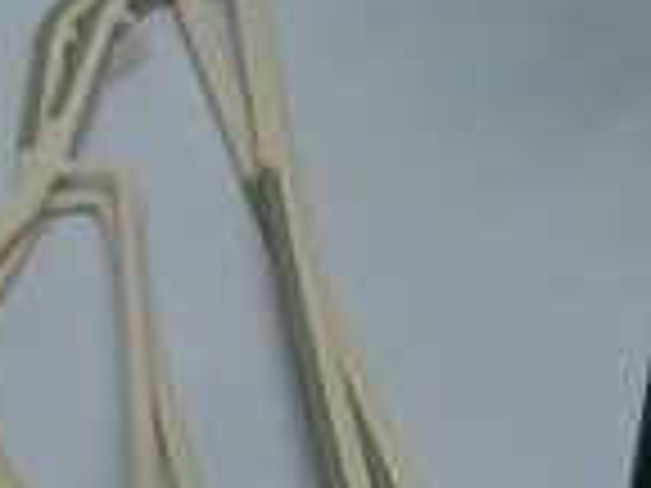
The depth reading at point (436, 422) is 0.283 meters.
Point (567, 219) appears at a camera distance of 0.357 meters.
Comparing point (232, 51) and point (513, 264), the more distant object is point (232, 51).
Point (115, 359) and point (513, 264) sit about 0.136 meters from each other.
